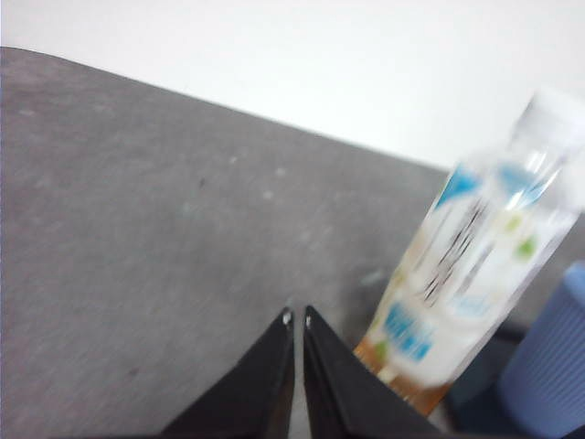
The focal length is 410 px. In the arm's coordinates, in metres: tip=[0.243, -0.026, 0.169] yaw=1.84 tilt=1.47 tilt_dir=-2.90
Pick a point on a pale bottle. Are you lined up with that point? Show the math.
Pale bottle: pixel (475, 257)
Spot straight below the gripper: below the picture
Gap right in the picture ~ 0.090 m
Gap up in the picture ~ 0.079 m
Picture right, in the arm's axes = (cos(yaw), sin(yaw)) = (cos(1.84), sin(1.84)) = (-0.266, 0.964)
Picture up, in the arm's axes = (-sin(yaw), cos(yaw)) = (-0.964, -0.266)
Move = gap right * picture right + gap up * picture up = 0.090 * (-0.266, 0.964) + 0.079 * (-0.964, -0.266) = (-0.100, 0.066) m
Target = tip + move = (0.243, -0.026) + (-0.100, 0.066) = (0.143, 0.040) m
Length of the move = sqrt((-0.100)**2 + 0.066**2) = 0.120 m
Lined up (within 0.02 m)? 0.120 >= 0.02, so no
